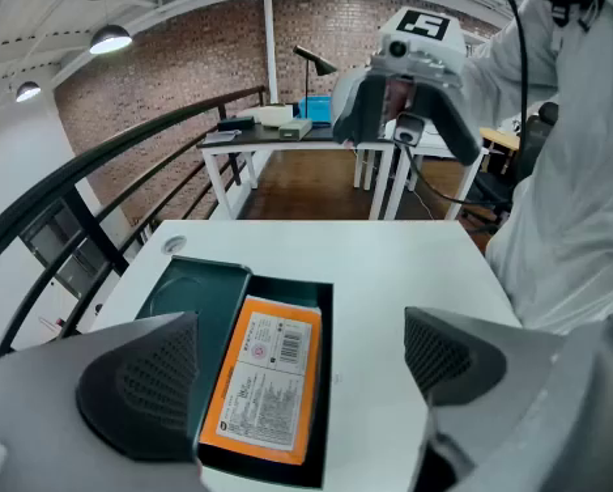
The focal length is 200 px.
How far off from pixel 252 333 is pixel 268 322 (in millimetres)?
22

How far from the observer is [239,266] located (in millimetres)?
270

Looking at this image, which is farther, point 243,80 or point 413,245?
point 243,80

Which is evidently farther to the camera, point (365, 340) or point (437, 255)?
point (437, 255)

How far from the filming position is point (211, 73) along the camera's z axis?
6.800 feet

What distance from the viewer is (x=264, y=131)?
3.572ft

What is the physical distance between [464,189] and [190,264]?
1.51m

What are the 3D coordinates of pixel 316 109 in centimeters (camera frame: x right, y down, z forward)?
(8.1, -90.6, 113.1)

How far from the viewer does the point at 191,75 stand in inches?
80.01

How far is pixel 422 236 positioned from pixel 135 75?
14.012ft

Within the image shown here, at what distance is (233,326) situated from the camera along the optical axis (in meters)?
0.22

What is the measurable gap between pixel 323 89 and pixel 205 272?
324.3 cm

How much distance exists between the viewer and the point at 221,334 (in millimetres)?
212

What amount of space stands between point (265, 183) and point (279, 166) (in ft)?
1.52

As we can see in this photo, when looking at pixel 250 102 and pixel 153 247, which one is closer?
pixel 153 247

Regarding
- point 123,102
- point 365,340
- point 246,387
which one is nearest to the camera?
point 246,387

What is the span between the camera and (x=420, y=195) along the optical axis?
1.92m

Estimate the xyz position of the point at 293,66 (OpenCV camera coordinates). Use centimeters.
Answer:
(-14.7, -250.1, 210.1)

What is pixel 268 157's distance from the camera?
261.9 centimetres

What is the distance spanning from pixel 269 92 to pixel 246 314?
3215 millimetres

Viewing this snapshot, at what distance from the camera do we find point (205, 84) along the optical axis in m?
2.18

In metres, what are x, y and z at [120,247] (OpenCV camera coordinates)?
(-0.762, 0.028, 0.625)

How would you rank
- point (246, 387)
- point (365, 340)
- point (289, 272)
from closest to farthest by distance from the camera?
point (246, 387) < point (365, 340) < point (289, 272)
